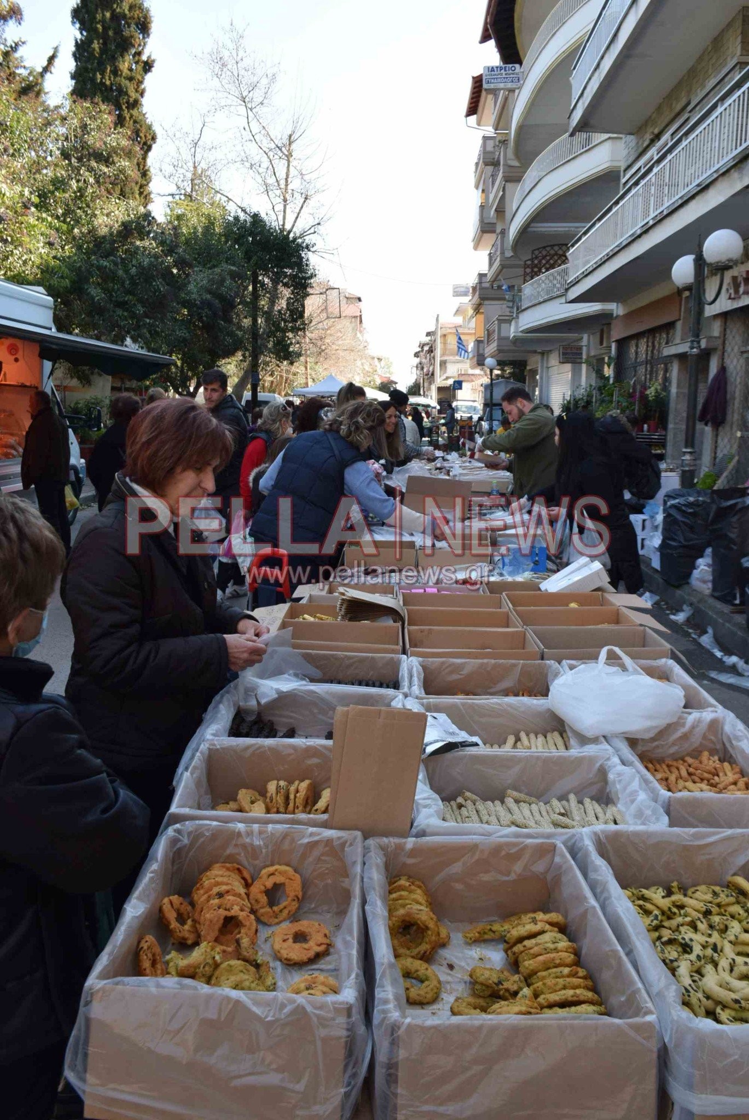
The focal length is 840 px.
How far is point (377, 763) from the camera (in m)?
2.311
